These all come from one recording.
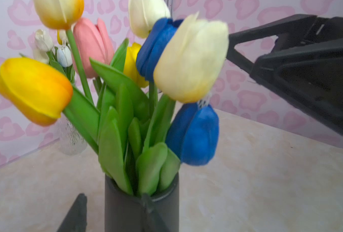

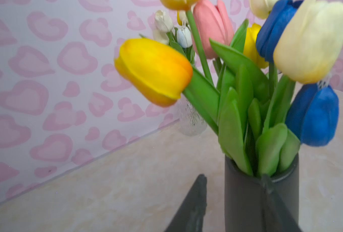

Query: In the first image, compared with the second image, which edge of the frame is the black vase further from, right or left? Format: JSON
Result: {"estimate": "right"}
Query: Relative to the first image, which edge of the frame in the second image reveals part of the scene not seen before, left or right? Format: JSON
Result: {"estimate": "left"}
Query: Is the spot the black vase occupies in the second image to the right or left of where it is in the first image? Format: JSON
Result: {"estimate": "right"}
